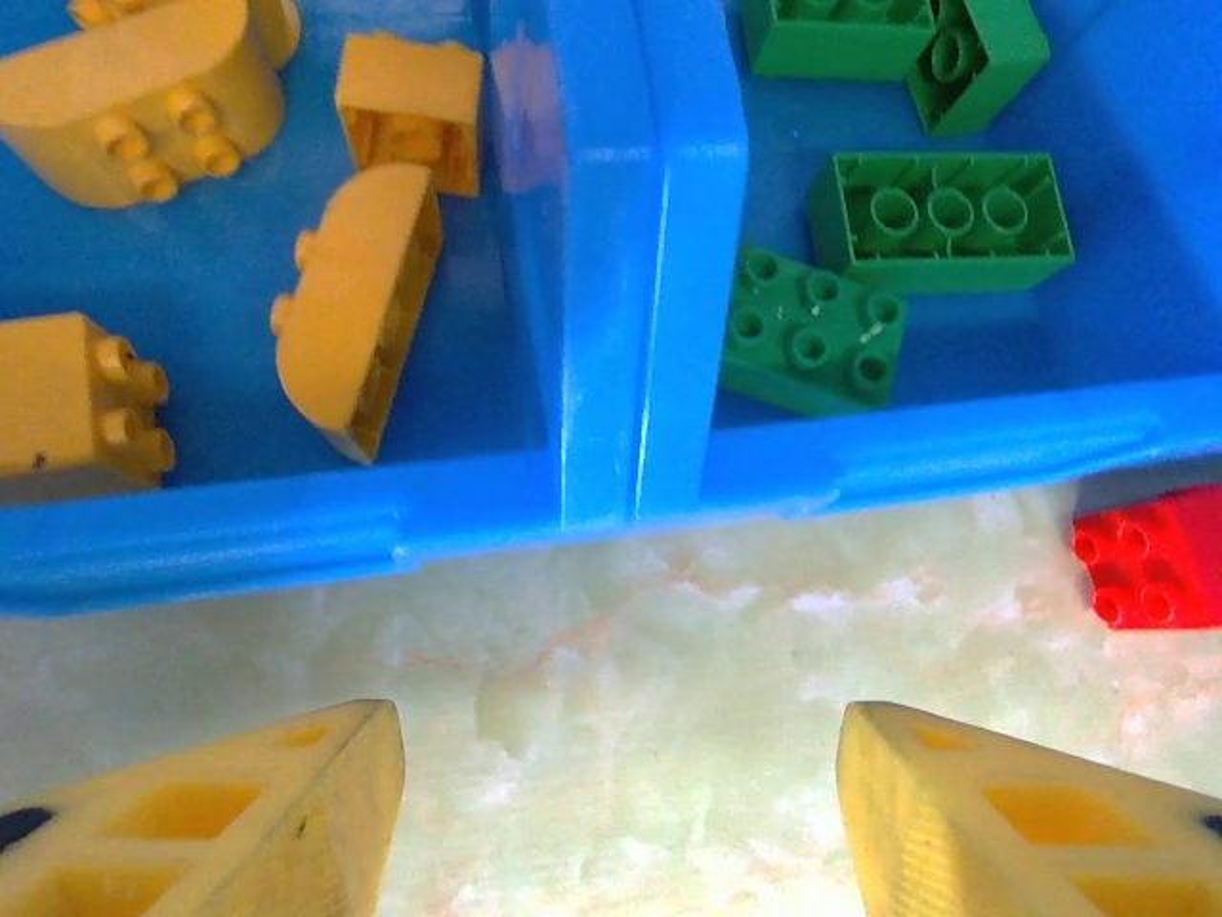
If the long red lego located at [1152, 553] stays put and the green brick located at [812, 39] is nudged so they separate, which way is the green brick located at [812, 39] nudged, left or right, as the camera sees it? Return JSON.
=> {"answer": "left"}
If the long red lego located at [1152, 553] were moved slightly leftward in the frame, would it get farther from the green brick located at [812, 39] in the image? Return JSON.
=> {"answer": "no"}
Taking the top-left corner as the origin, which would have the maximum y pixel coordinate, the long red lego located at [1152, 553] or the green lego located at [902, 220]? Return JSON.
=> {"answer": "the long red lego"}
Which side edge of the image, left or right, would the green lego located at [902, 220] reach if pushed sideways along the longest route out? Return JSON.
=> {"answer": "left"}
